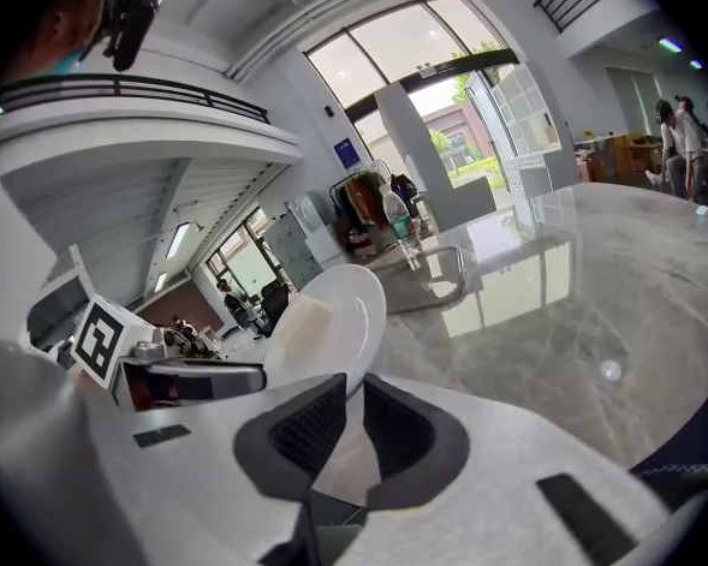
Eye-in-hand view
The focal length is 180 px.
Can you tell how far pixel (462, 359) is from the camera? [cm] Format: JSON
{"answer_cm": 18.8}
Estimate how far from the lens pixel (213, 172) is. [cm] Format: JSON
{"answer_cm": 206.3}
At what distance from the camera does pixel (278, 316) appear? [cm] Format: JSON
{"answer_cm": 240.3}
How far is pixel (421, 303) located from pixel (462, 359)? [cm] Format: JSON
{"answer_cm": 14.3}
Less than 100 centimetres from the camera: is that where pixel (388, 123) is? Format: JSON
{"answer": false}
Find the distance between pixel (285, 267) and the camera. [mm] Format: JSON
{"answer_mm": 3514}
